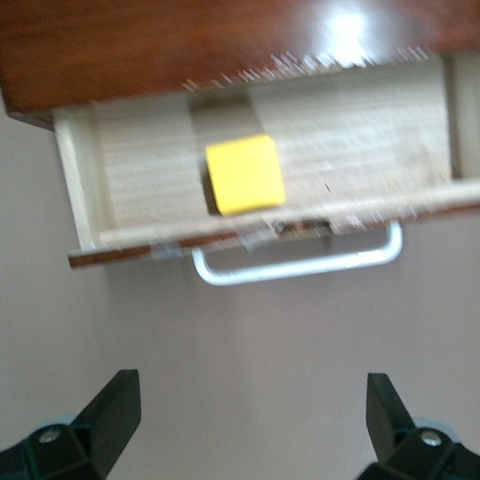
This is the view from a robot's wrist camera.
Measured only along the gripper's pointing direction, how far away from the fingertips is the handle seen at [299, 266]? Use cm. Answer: About 18.8 centimeters
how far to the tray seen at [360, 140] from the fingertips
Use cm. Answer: About 23.9 centimeters
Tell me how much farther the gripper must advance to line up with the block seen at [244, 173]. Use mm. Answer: About 134 millimeters
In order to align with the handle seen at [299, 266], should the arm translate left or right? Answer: Right
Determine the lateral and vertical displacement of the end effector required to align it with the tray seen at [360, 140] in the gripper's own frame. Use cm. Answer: 8.0 centimeters right and 12.7 centimeters up
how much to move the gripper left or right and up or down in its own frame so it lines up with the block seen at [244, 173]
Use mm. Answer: 16 millimeters left and 95 millimeters up
